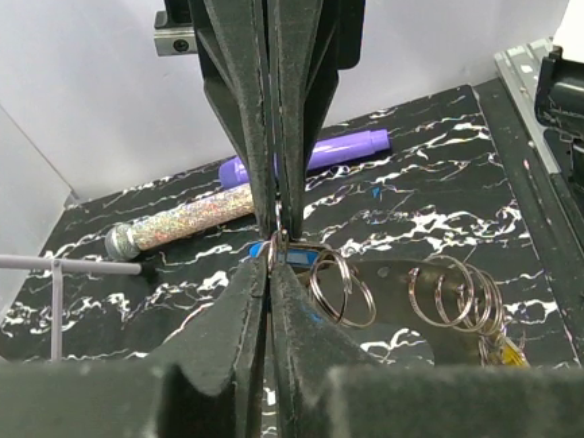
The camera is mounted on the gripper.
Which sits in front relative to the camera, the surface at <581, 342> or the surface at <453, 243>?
the surface at <581, 342>
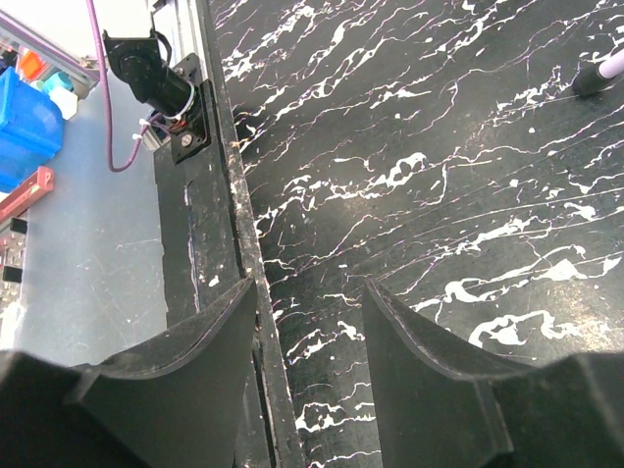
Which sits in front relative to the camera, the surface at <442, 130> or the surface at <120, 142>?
the surface at <442, 130>
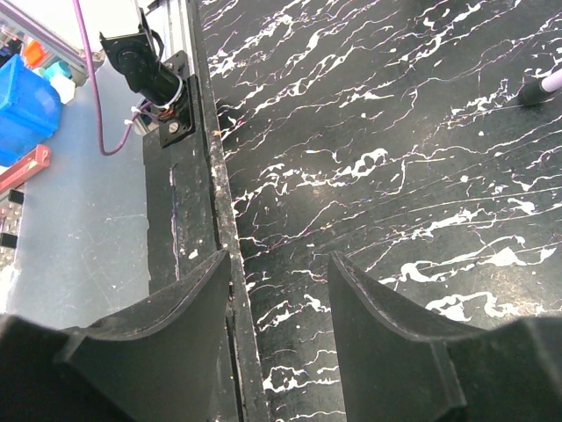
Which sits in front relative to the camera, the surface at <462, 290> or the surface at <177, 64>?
the surface at <462, 290>
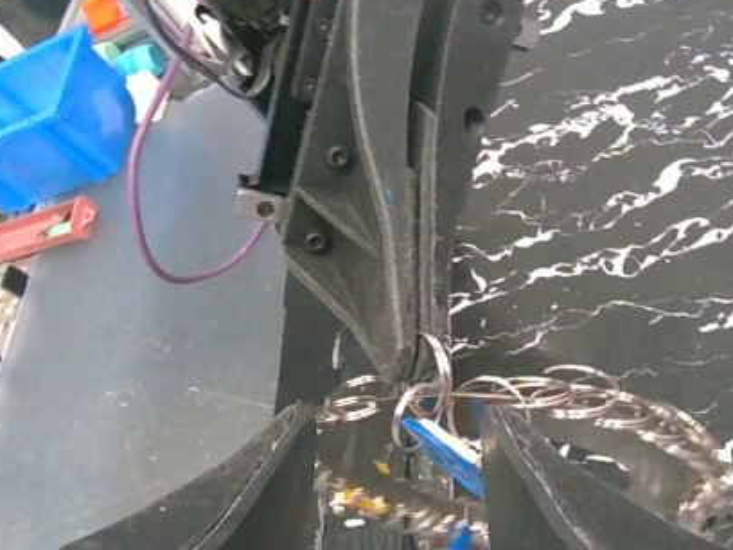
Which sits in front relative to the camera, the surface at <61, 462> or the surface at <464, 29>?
the surface at <464, 29>
